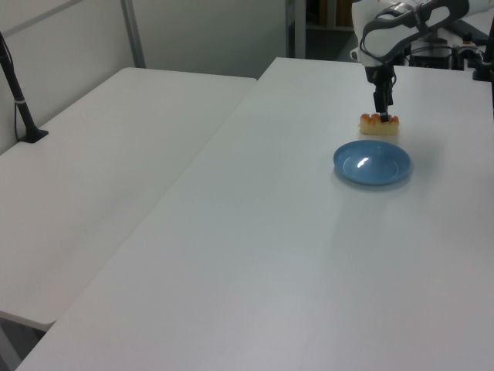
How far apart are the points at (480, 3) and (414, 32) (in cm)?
14.0
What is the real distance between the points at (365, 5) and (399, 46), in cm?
16.2
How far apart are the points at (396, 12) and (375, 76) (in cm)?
19.9
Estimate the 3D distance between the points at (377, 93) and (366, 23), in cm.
19.1
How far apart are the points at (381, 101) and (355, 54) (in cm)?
15.3
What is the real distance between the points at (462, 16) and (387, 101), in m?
0.35
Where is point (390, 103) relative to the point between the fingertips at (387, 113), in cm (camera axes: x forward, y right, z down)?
2.5, 1.4, -3.4
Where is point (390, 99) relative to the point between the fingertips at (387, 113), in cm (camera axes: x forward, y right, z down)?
1.7, 1.2, -4.4
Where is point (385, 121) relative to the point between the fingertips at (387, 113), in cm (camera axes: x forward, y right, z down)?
-3.5, -1.7, 3.0
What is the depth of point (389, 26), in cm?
107.9
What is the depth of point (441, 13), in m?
1.00
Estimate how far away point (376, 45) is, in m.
1.11
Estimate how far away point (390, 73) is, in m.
1.28
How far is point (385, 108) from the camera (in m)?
1.30
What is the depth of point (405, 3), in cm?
114.8
